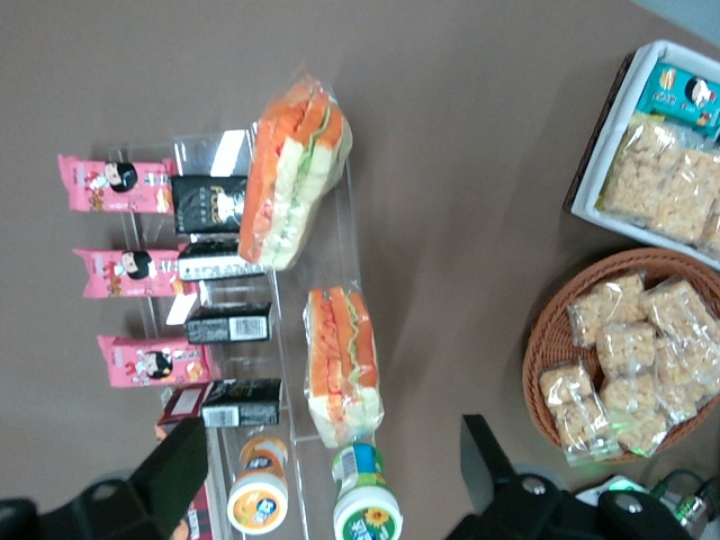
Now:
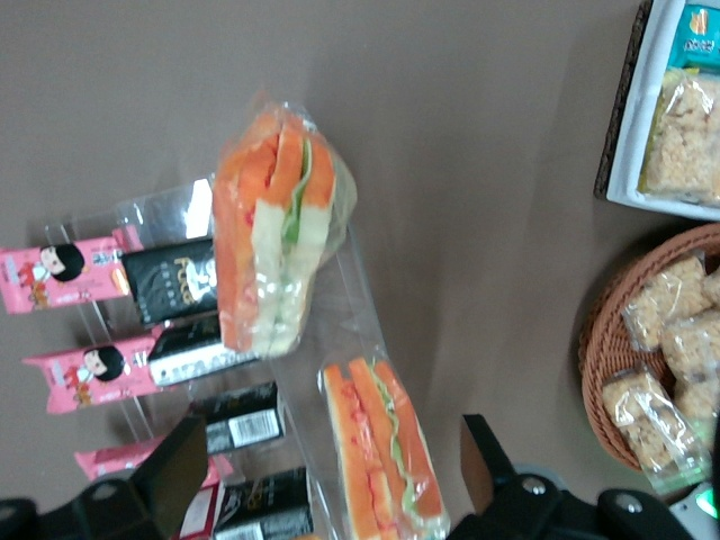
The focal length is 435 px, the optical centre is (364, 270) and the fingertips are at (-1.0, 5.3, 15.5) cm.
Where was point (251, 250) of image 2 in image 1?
[275, 174]
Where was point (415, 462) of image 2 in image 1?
[364, 357]
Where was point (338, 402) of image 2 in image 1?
[316, 312]
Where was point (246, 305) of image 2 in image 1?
[263, 219]
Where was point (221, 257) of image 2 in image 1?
[253, 177]
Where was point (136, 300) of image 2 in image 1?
[176, 212]
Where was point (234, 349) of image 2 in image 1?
[245, 259]
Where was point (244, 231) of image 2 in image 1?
[273, 159]
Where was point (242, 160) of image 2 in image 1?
[281, 110]
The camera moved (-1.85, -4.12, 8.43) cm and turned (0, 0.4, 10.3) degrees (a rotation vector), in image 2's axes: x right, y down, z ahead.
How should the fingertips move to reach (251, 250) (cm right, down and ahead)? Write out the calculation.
Match in image 1: (275, 174)
Lens distortion: small
Without the rotation = (275, 174) rotated by (0, -0.4, -10.3) degrees = (256, 192)
Shift in y = 192 - 250 = -58 px
Pixels from centre = 192 - 270 = -78 px
Depth = (focal length · move down - pixels from centre · move ahead) / shift = (435 · (-4.12) - (-78) · 8.43) / (-58) = (-1792.2 - (-657.54)) / (-58) = -1134.66 / (-58) = 19.6 cm
Right of the camera = (x - centre x) · depth / focal length = (251 - 364) · 19.6 / 435 = -5.1 cm
Down from the camera = (y - centre y) · depth / focal length = (250 - 270) · 19.6 / 435 = -0.9 cm
Offset = (right, down, depth) - fingertips = (-5.1, -0.9, 19.6) - (-1.0, 5.3, 15.5) = (-4.1, -6.2, 4.1) cm
If I closed now, would that point be between the fingertips? no
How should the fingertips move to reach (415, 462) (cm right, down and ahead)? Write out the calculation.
Match in image 1: (364, 357)
Lens distortion: small
Without the rotation = (364, 357) rotated by (0, -0.4, -10.3) degrees = (377, 356)
Shift in y = 356 - 462 = -106 px
Pixels from centre = 356 - 270 = 86 px
Depth = (focal length · move down - pixels from centre · move ahead) / shift = (435 · (-4.12) - 86 · 8.43) / (-106) = (-1792.2 - 724.98) / (-106) = -2517.18 / (-106) = 23.7 cm
Right of the camera = (x - centre x) · depth / focal length = (415 - 364) · 23.7 / 435 = 2.8 cm
Down from the camera = (y - centre y) · depth / focal length = (462 - 270) · 23.7 / 435 = 10.5 cm
Offset = (right, down, depth) - fingertips = (2.8, 10.5, 23.7) - (-1.0, 5.3, 15.5) = (3.8, 5.2, 8.2) cm
If I closed now, would that point be between the fingertips? no
